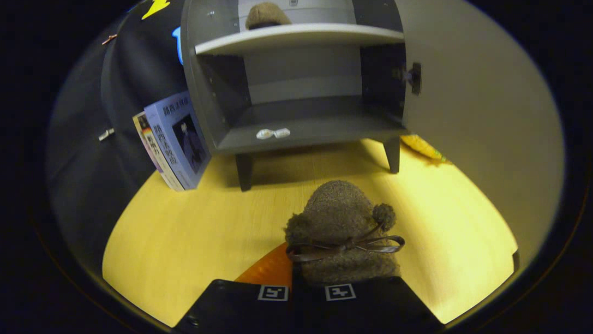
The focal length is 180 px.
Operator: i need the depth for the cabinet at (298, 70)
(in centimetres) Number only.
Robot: 46.8
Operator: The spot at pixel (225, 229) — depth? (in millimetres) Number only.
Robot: 302
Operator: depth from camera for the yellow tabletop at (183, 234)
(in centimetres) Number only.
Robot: 29.6
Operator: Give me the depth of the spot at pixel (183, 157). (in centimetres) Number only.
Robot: 38.2
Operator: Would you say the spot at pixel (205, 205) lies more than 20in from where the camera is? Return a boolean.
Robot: False
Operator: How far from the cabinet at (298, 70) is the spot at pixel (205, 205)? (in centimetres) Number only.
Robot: 49.2
